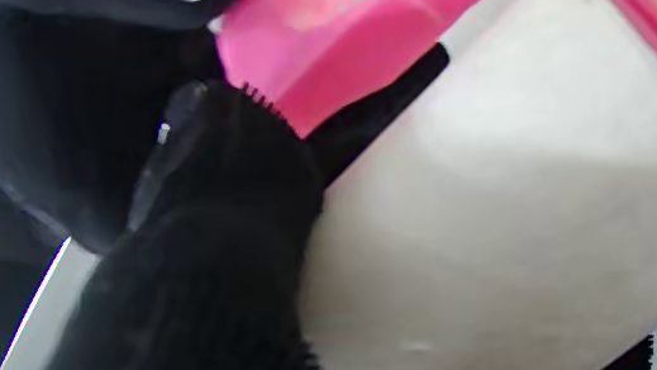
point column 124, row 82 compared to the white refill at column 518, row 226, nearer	the white refill at column 518, row 226
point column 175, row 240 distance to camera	7.8 cm
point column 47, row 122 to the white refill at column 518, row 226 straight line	12.0 cm
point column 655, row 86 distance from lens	7.8 cm
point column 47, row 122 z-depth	17.3 cm
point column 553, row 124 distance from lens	8.4 cm
